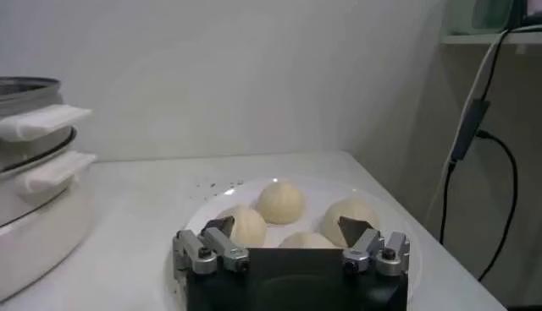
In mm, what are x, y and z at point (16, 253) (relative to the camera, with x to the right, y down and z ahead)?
(-280, 105, 300)

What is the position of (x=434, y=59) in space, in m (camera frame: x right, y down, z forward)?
(0.384, -0.234, 0.662)

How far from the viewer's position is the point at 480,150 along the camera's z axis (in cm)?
76.8

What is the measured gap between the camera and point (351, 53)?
0.630 meters

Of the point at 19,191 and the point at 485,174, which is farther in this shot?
the point at 485,174

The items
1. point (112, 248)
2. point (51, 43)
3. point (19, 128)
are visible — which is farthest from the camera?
point (51, 43)

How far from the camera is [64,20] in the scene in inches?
21.16

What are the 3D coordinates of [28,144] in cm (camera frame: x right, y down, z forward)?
(-27.0, -1.3, 30.1)

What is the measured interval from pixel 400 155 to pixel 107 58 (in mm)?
736

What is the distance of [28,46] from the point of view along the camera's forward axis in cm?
54.5

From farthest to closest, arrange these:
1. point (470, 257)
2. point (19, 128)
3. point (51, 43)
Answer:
point (470, 257) → point (51, 43) → point (19, 128)

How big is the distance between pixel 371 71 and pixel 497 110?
0.373 meters

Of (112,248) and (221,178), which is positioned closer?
(112,248)

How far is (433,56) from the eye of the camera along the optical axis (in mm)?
658

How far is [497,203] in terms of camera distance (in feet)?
2.796

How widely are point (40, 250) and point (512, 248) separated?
4.050ft

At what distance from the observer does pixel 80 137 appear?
0.616 m

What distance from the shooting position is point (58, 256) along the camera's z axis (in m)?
0.346

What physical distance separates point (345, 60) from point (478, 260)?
84.3 cm

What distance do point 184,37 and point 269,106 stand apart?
0.758 ft

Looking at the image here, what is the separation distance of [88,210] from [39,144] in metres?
0.137

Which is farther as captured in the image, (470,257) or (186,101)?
(470,257)

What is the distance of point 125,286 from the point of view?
34.3cm
